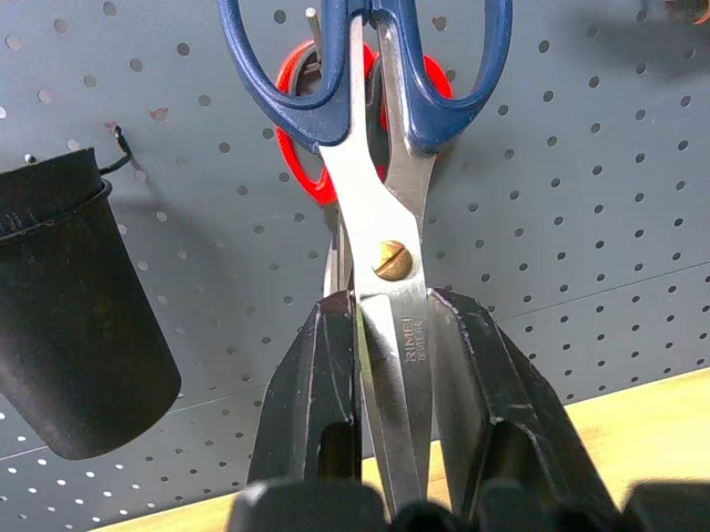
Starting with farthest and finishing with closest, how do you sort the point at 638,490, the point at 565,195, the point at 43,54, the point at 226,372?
the point at 226,372 > the point at 565,195 > the point at 43,54 > the point at 638,490

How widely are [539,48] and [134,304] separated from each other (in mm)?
227

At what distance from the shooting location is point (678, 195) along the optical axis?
0.254 m

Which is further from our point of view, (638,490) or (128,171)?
(128,171)

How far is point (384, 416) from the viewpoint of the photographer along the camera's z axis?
0.103 metres

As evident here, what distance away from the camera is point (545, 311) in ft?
0.938

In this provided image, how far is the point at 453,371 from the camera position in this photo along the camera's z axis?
8.1 centimetres

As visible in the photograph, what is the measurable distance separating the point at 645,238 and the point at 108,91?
313 mm

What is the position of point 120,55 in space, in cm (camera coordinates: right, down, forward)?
(-11.2, -10.2, 20.6)

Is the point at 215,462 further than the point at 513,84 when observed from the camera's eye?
Yes

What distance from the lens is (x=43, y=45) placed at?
204mm

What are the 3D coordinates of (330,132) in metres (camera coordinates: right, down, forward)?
(-0.006, -0.031, 0.100)

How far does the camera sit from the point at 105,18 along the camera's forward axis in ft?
0.656

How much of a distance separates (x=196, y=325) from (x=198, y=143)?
113mm

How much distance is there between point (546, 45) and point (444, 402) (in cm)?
20.1

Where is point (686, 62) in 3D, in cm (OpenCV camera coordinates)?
(16.9, -10.5, 22.1)

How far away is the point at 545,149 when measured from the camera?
0.236m

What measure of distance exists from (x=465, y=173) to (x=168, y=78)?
159mm

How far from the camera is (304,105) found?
0.325ft

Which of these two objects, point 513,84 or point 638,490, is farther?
point 513,84

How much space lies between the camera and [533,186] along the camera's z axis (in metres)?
0.245

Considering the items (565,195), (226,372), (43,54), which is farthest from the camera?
(226,372)

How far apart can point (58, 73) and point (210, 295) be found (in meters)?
0.136
